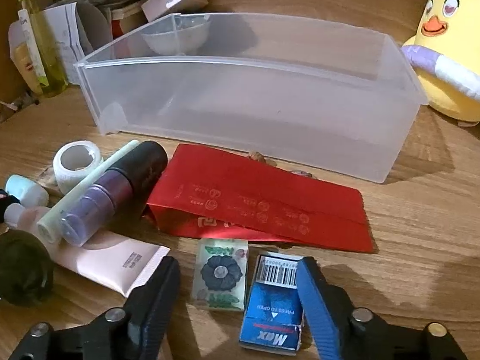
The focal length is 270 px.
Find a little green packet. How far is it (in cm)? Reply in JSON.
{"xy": [222, 258], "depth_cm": 12.9}
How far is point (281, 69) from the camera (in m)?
0.132
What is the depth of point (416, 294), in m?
0.116
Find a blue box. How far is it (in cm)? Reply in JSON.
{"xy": [273, 319], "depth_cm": 11.1}
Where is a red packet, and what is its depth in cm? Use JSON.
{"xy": [206, 186], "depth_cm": 14.4}
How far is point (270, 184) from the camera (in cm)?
15.5
